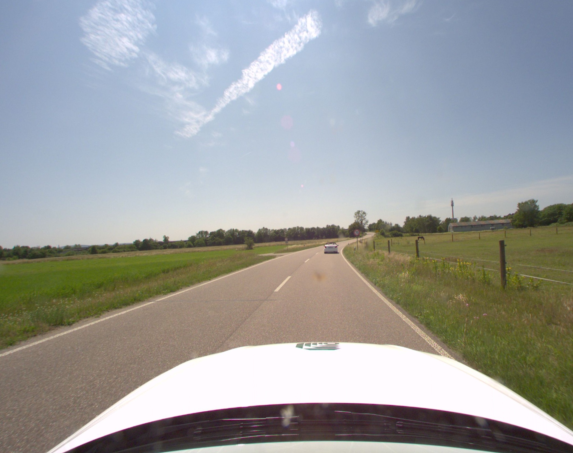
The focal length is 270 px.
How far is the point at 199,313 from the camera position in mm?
6097

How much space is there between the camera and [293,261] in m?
21.0

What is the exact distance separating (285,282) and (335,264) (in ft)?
26.9

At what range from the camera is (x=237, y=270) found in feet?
51.4

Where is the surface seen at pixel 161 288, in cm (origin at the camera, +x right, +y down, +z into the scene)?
(-417, 209, 938)

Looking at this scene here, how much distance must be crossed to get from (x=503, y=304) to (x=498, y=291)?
120 centimetres

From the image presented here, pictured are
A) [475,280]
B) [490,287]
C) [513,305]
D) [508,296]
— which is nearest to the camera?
[513,305]

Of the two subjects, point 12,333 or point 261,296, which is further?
point 261,296

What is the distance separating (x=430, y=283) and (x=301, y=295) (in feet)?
14.3

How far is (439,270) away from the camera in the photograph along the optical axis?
34.5ft

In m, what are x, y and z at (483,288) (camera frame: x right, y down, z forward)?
(5.14, 1.59, 6.36)

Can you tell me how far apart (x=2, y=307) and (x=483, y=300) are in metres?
16.2

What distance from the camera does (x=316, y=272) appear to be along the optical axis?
13.2 metres

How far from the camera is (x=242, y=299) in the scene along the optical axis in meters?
7.52

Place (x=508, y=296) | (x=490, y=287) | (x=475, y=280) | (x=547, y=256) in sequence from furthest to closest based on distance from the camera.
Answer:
1. (x=547, y=256)
2. (x=475, y=280)
3. (x=490, y=287)
4. (x=508, y=296)

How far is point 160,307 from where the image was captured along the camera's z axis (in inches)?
273

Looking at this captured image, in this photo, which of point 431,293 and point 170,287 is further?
point 170,287

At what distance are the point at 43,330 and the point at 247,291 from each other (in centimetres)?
473

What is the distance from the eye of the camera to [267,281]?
11.0 m

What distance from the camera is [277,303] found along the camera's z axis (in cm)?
671

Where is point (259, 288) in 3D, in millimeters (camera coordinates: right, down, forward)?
(-889, 2130, 9253)

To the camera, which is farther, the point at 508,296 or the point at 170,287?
the point at 170,287

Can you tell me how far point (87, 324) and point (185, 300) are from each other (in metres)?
2.40
